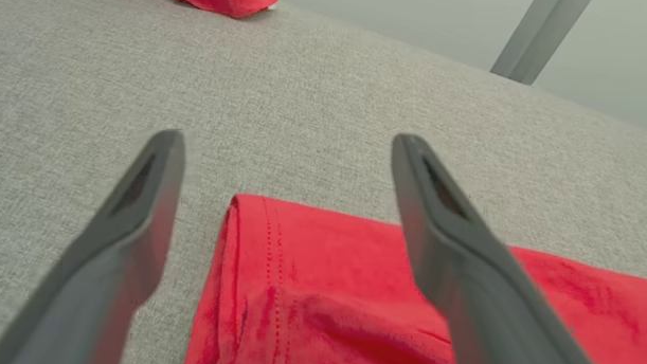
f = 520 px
Q1. What's the camera depth reading for the point at column 361, row 223 (meters)? Just the number.
A1. 0.246

Q2. Has the point at column 30, row 184 got more than 0.5 metres of space between it and the camera?
A2. no

Q3. how far apart the point at column 361, row 223 and the point at column 264, row 10
Report lengths in meters. Just the number.
A3. 0.244

Q4. Work out which of the point at column 113, row 109 and the point at column 612, row 17 is closer to the camera.
A4. point at column 113, row 109

Q5. Measure how far the point at column 113, row 109 and the point at column 612, row 17 are from each other. Report lengths in meters. Just the number.
A5. 0.723

Q6. Please give distance of the point at column 537, row 237 from the point at column 57, row 108. Report lengths in meters. Just the number.
A6. 0.267

Q7. What distance is the point at column 537, row 237 from the camera at (meters)? Just the number.
A7. 0.303

Q8. Find the distance between the point at column 264, row 10 and the camera. Report lengths in meters. Just the number.
A8. 0.416

